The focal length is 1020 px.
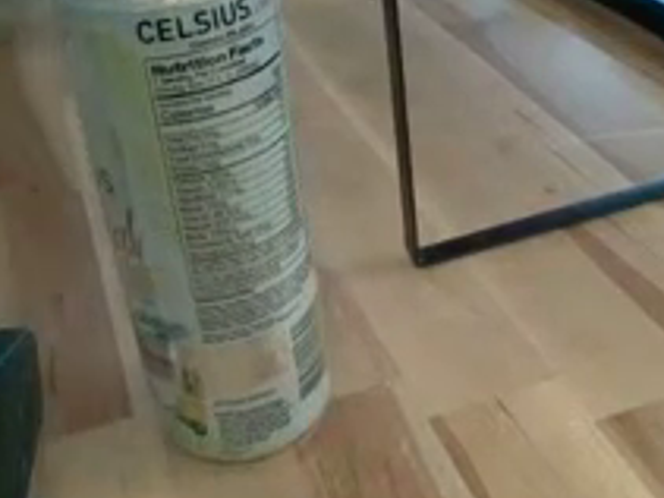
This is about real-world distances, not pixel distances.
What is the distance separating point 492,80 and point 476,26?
77 millimetres

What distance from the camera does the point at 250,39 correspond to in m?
0.250

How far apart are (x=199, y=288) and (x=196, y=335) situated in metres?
0.017

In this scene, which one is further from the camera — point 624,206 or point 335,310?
point 624,206

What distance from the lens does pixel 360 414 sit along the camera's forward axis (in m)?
0.332

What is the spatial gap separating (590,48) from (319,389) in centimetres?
31.0

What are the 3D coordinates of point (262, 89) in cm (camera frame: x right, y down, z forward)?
(-1.8, -4.0, 25.9)

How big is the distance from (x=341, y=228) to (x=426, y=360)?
93 millimetres

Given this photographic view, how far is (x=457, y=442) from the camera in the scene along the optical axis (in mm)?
318

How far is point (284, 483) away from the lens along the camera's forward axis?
31.1 centimetres

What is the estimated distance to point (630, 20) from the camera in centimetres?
57.9

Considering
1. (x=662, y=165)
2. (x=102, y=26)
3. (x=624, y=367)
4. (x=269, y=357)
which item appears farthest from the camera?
(x=662, y=165)

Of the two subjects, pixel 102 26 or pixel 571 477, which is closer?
pixel 102 26

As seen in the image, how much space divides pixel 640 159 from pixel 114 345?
23.8 centimetres

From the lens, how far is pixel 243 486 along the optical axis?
31.1 cm

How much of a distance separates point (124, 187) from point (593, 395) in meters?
0.163

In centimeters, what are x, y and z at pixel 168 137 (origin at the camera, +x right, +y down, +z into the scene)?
(-4.1, -2.8, 25.4)

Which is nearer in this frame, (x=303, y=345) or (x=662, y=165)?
(x=303, y=345)

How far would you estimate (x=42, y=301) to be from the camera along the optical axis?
40.4 cm

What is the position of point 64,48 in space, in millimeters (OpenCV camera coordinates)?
(-67, -50, 253)

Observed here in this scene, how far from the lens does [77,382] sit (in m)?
0.361

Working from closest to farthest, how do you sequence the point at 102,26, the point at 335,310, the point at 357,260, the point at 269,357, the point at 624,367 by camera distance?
the point at 102,26
the point at 269,357
the point at 624,367
the point at 335,310
the point at 357,260

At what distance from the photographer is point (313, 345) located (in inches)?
12.39
